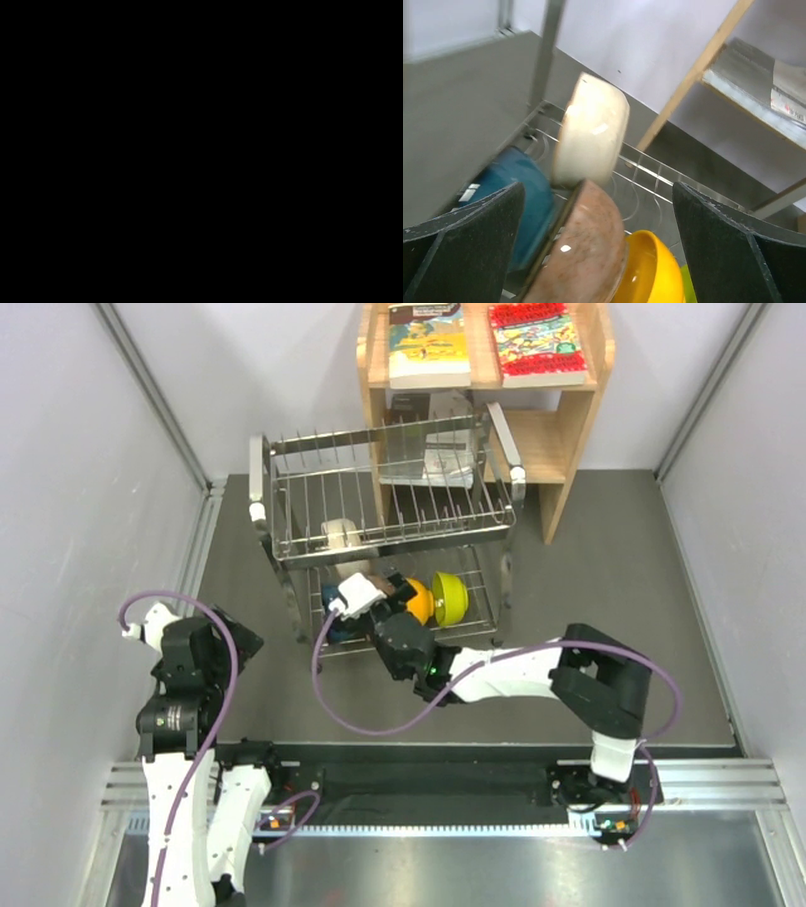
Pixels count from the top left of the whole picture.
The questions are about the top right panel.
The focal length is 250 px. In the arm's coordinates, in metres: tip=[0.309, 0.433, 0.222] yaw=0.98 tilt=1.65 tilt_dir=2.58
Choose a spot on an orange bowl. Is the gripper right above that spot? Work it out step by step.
Orange bowl: at (655, 272)
Spot straight below the gripper: (577, 221)
Offset right in the image ≈ 0.079 m
Offset up in the image ≈ -0.015 m
Image right, in the arm's axes = (cos(yaw), sin(yaw)) = (cos(0.98), sin(0.98)) = (0.557, 0.830)
Image up, in the arm's axes = (-sin(yaw), cos(yaw)) = (-0.830, 0.557)
Move = offset right × image right + offset up × image up = 0.079 × (0.557, 0.830) + (-0.015) × (-0.830, 0.557) = (0.056, 0.057) m
Goal = tip + move = (0.309, 0.433) + (0.056, 0.057) = (0.365, 0.490) m
Distance to move = √(0.056² + 0.057²) = 0.080 m
Lined up (within 0.02 m)? 0.080 ≥ 0.02, so no
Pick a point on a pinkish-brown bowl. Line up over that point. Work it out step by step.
Pinkish-brown bowl: at (582, 253)
Spot straight below the gripper: (577, 221)
Offset right in the image ≈ 0.006 m
Offset up in the image ≈ -0.019 m
Image right, in the arm's axes = (cos(yaw), sin(yaw)) = (cos(0.98), sin(0.98)) = (0.557, 0.830)
Image up, in the arm's axes = (-sin(yaw), cos(yaw)) = (-0.830, 0.557)
Move = offset right × image right + offset up × image up = 0.006 × (0.557, 0.830) + (-0.019) × (-0.830, 0.557) = (0.019, -0.006) m
Goal = tip + move = (0.309, 0.433) + (0.019, -0.006) = (0.328, 0.427) m
Distance to move = √(0.019² + (-0.006)²) = 0.01992 m
Lined up to begin with (within 0.02 m)? 0.01992 < 0.02, so yes
